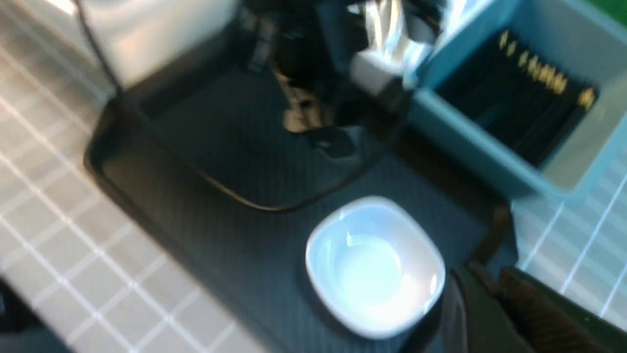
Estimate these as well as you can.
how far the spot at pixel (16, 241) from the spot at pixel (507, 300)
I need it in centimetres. 45.8 centimetres
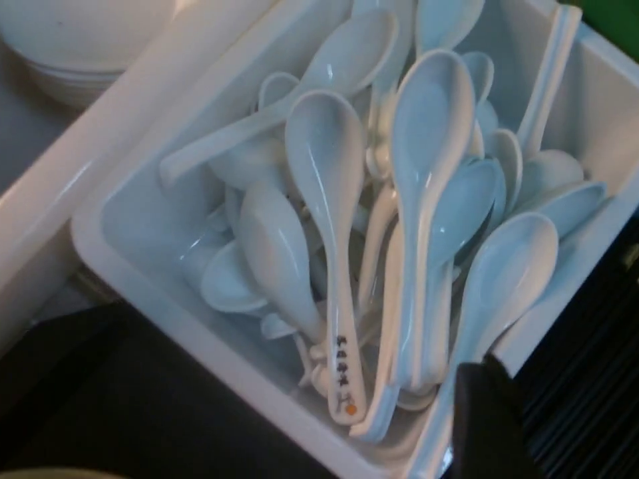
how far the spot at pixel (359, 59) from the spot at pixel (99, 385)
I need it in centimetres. 24.2 centimetres
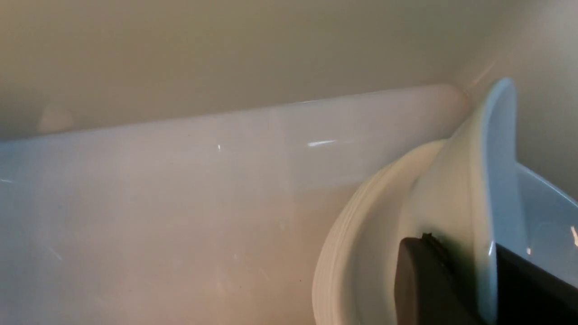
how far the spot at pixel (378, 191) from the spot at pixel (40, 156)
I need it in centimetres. 20.9 centimetres
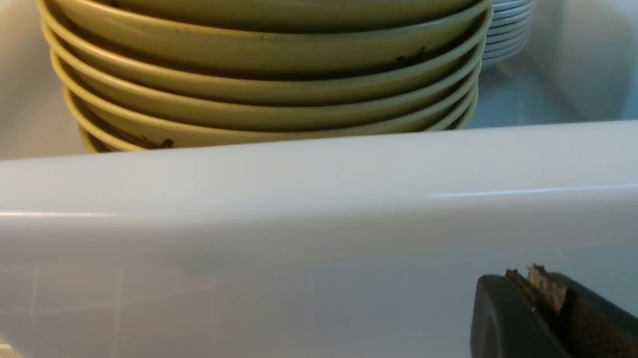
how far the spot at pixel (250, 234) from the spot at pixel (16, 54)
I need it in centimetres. 19.8 centimetres
